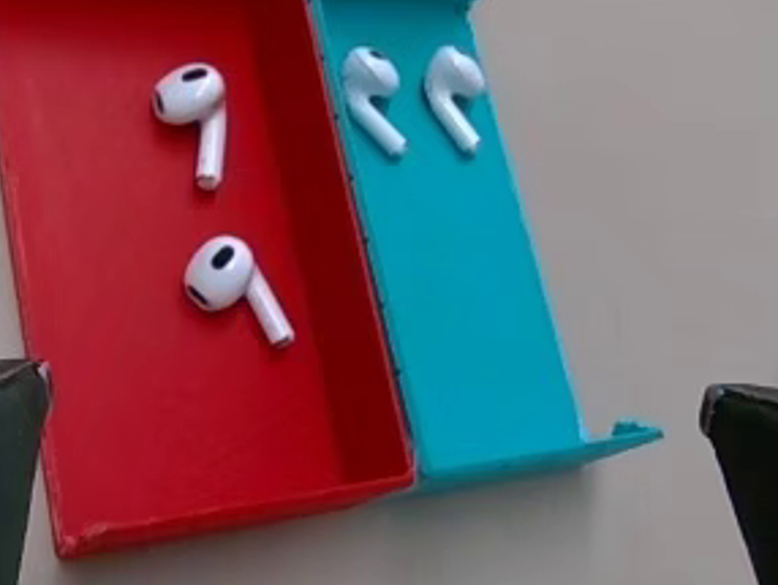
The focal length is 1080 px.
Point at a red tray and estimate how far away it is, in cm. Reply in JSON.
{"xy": [189, 428], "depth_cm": 24.2}
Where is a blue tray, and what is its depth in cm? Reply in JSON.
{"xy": [491, 401], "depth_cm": 28.0}
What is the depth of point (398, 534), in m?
0.258
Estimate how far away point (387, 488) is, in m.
0.229
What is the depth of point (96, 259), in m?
0.248
